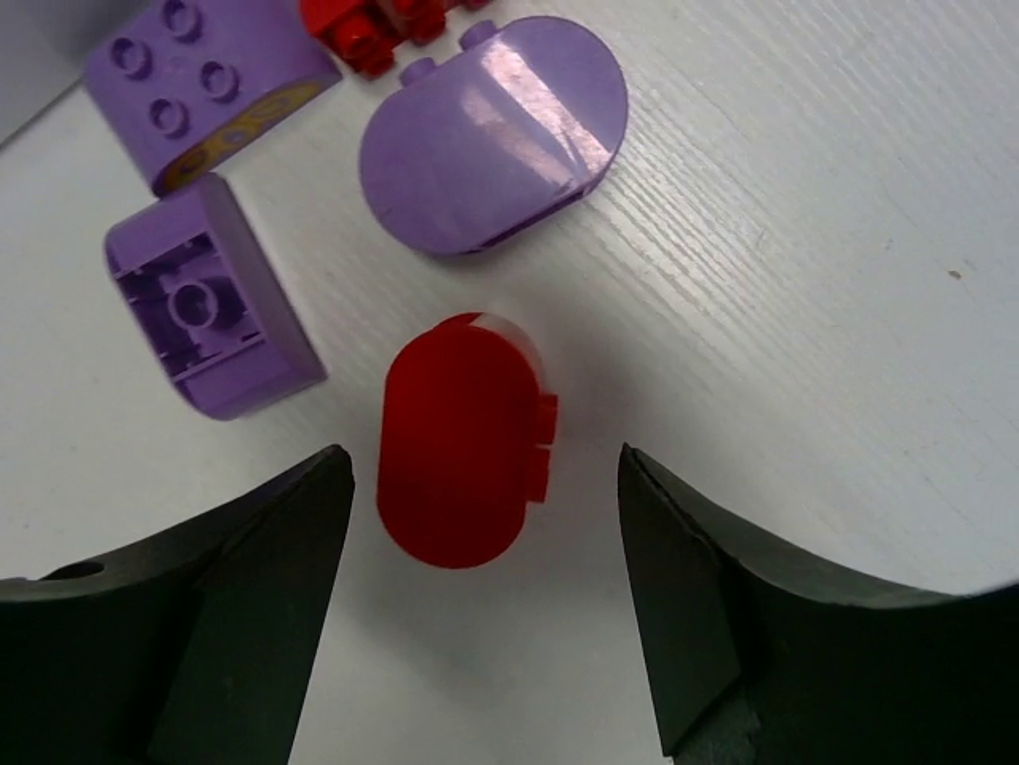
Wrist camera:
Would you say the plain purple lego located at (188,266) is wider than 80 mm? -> no
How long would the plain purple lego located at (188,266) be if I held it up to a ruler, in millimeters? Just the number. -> 58
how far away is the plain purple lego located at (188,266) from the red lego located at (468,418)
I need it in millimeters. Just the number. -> 86
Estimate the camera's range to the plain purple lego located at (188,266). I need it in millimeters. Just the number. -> 165
